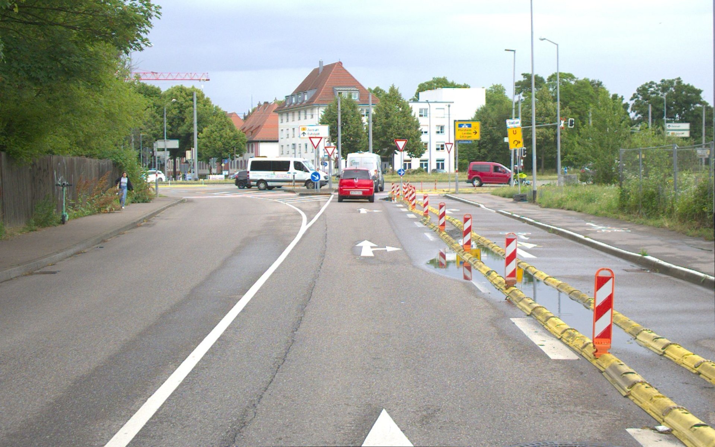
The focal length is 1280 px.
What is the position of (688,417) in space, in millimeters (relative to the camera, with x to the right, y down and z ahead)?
(1980, 1173, 7584)

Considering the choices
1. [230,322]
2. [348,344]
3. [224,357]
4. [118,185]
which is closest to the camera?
[224,357]

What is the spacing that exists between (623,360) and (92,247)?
15.4 meters

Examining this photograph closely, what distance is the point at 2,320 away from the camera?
41.5 ft

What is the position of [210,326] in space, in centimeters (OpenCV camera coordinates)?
(-134, 99, 1190)

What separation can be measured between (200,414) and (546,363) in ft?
10.8

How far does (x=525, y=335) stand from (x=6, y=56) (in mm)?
15020

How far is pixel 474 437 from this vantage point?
7.00 metres

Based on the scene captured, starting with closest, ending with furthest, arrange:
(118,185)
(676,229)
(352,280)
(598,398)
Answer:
(598,398)
(352,280)
(676,229)
(118,185)

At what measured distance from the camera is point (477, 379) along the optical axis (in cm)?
896

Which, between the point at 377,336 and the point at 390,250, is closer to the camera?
the point at 377,336

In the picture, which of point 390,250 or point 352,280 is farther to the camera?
point 390,250

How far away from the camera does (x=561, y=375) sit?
9.25 meters

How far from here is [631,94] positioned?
3022 inches

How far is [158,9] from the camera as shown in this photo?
24.5m

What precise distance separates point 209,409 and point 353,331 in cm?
373

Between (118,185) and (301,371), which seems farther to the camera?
(118,185)

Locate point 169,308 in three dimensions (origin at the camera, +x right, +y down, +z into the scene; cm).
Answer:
(-194, 94, 1339)

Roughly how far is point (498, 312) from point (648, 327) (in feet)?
6.06

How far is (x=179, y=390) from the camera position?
8.52 m

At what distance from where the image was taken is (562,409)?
7879mm

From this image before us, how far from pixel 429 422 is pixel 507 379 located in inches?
65.8

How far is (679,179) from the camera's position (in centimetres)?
3268
